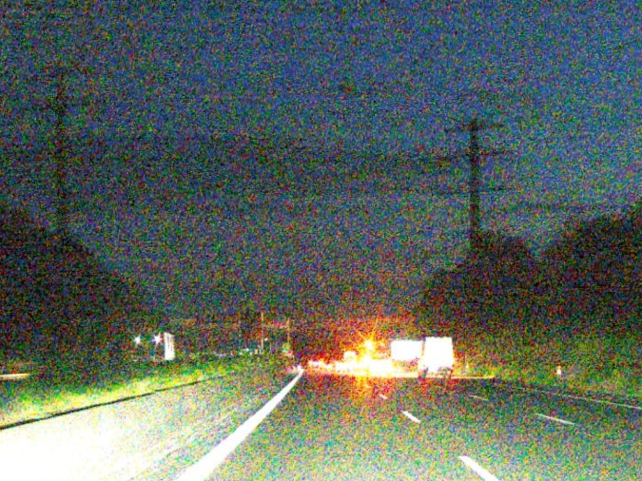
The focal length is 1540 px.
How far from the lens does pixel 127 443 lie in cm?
2145

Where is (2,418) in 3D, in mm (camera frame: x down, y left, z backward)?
(1640, 3065, -14829)

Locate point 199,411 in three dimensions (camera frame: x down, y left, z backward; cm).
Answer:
(352, 262, -3300)

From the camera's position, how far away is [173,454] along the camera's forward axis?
22.6m

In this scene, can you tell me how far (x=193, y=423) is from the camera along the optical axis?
31.0m

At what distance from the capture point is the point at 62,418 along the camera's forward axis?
16775 mm

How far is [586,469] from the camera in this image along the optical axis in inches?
790

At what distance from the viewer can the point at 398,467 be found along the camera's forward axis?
20.5 meters

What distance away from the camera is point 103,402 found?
20.8m

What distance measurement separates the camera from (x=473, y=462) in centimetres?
2135

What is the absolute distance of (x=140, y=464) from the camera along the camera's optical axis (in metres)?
20.4
